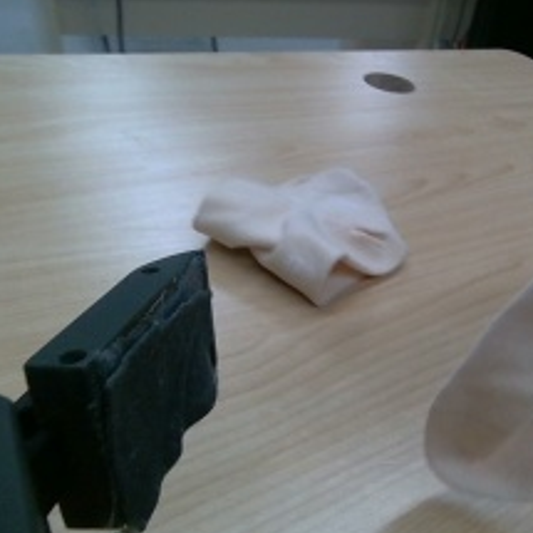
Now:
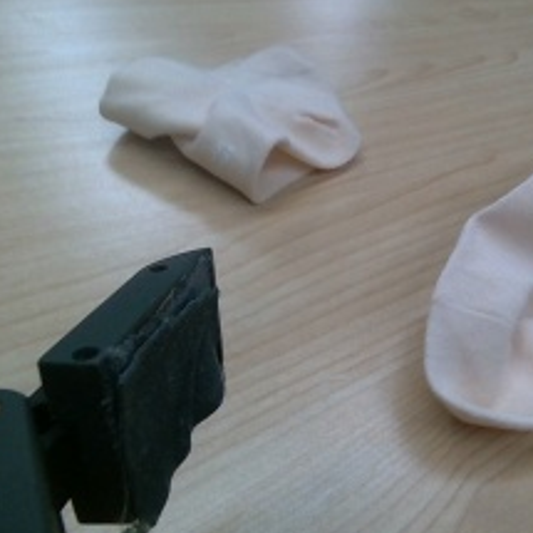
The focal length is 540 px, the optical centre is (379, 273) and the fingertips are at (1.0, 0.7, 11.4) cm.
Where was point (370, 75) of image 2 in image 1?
[412, 185]
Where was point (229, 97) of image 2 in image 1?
[299, 216]
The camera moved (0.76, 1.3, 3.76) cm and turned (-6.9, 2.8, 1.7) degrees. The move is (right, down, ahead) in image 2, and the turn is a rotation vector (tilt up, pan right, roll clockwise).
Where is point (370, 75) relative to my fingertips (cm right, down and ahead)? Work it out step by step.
Same point in image 1: (412, 185)
Lens distortion: small
With the camera's turn undone = (412, 185) rotated by (6.9, -2.8, -1.7) degrees = (382, 116)
Shift in y = 116 - 75 = 41 px
Pixels from centre = 116 - 273 = -157 px
Depth = (focal length * move down - pixels from centre * move ahead) / shift = (540 * 1.3 - (-157) * 3.76) / 41 = (702 - (-590.32)) / 41 = 1292.32 / 41 = 31.5 cm
Right of the camera = (x - centre x) * depth / focal length = (370 - 379) * 31.5 / 540 = -0.5 cm
Down from the camera = (y - centre y) * depth / focal length = (75 - 273) * 31.5 / 540 = -11.6 cm
Offset = (right, down, depth) - fingertips = (-0.5, -11.6, 31.5) - (1.0, 0.7, 11.4) = (-1.5, -12.3, 20.1) cm
Between the fingers? no
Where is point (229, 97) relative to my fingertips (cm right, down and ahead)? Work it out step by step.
Same point in image 1: (299, 216)
Lens distortion: small
With the camera's turn undone = (299, 216) rotated by (6.9, -2.8, -1.7) degrees = (267, 151)
Shift in y = 151 - 97 = 54 px
Pixels from centre = 151 - 273 = -122 px
Depth = (focal length * move down - pixels from centre * move ahead) / shift = (540 * 1.3 - (-122) * 3.76) / 54 = (702 - (-458.72)) / 54 = 1160.72 / 54 = 21.5 cm
Right of the camera = (x - centre x) * depth / focal length = (229 - 379) * 21.5 / 540 = -6.0 cm
Down from the camera = (y - centre y) * depth / focal length = (97 - 273) * 21.5 / 540 = -7.0 cm
Offset = (right, down, depth) - fingertips = (-6.0, -7.0, 21.5) - (1.0, 0.7, 11.4) = (-7.0, -7.7, 10.1) cm
Between the fingers? no
